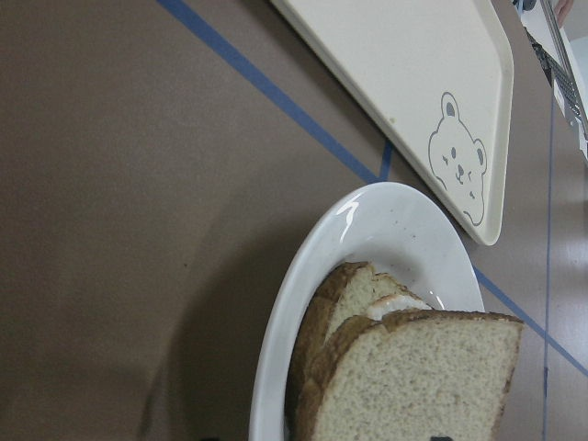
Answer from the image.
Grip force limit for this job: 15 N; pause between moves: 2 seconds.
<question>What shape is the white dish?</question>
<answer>The white dish looks oval, with a smooth, curved rim.</answer>
<question>Where along the depth axis is the surface at (414,266), counting from the camera, in centimetres? Roughly is fine. Answer in JSON.</question>
<answer>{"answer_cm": 27}</answer>
<question>Work out how far the bread at (413,380) is from the surface at (518,209). [centimetres] Roughly is fine. Answer in JSON.</question>
<answer>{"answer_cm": 39}</answer>
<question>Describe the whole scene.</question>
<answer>A white dish with slices of brown-crusted bread sits on a brown surface marked with blue lines. Beside it is a cream tray with a line drawing of a bear's face. Some blurry, cluttered items are in the background at the top right.</answer>
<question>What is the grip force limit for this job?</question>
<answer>The grip force limit is 15 N.</answer>
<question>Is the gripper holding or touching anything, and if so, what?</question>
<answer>The gripper can't be made out clearly in this view, so nothing can be seen being held or touched.</answer>
